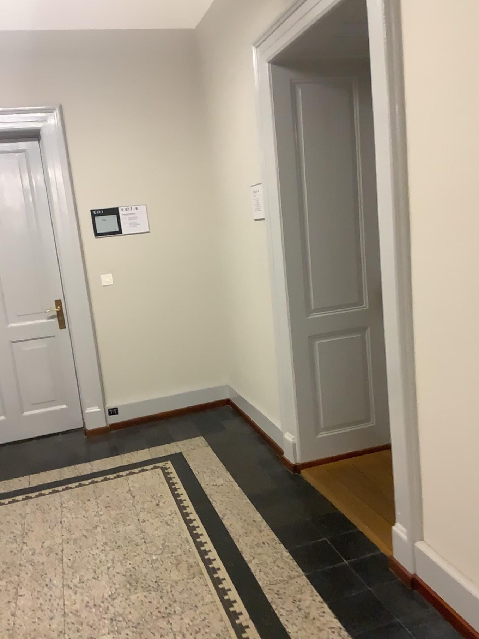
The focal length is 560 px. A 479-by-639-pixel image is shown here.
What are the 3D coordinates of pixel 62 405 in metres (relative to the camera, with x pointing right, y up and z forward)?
(-1.43, -0.70, 4.55)

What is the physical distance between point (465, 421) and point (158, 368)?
307cm

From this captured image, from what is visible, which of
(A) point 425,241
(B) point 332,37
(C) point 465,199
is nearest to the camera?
(C) point 465,199

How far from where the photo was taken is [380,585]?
7.55 ft

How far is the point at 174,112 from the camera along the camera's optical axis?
436 cm

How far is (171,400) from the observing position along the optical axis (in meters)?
4.65

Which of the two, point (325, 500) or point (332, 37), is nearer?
point (332, 37)

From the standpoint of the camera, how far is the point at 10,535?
9.81 feet

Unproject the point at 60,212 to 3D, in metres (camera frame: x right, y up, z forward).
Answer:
(-1.37, 0.82, 4.28)

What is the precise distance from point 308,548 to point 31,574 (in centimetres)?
129

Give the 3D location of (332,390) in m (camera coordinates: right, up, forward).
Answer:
(0.56, -0.43, 3.41)

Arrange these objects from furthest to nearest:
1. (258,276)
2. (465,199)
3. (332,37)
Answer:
(258,276), (332,37), (465,199)

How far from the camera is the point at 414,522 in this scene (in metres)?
2.24

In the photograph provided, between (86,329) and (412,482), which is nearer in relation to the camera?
(412,482)

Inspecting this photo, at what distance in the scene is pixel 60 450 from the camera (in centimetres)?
417

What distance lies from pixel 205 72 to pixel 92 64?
84 centimetres

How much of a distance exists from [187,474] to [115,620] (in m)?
1.30

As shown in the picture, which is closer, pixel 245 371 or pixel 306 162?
pixel 306 162

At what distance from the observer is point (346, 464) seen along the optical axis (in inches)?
133

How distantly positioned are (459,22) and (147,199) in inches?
121

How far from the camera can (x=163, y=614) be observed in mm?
2259

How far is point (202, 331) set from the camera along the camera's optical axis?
471cm

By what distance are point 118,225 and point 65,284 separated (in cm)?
62
